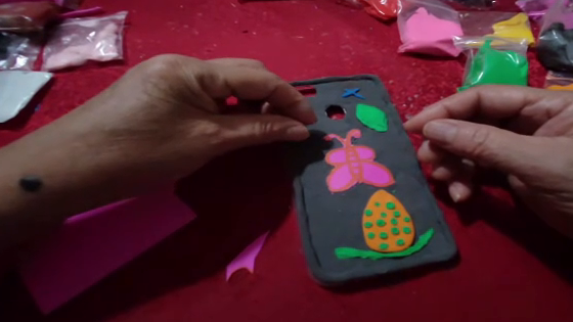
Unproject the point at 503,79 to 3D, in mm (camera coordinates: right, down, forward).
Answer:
(143, -69, 186)

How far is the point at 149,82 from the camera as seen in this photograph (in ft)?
0.424

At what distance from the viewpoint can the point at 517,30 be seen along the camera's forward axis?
22.4 centimetres

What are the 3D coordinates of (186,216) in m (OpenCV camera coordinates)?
(-0.052, 0.038, 0.199)

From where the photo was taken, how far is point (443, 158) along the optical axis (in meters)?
0.158

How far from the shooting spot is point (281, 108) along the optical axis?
17.0 centimetres

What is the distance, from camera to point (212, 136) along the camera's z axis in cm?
14.3

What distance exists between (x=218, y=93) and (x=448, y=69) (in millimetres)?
180

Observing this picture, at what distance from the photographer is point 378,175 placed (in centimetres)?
18.4

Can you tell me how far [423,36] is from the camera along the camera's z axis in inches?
8.52

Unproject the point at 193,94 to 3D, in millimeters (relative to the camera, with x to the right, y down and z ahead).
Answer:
(-37, -36, 135)

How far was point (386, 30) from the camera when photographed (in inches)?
9.64

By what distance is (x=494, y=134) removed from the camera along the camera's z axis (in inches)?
4.83

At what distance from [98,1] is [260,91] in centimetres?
26.4

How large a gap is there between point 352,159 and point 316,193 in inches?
1.30
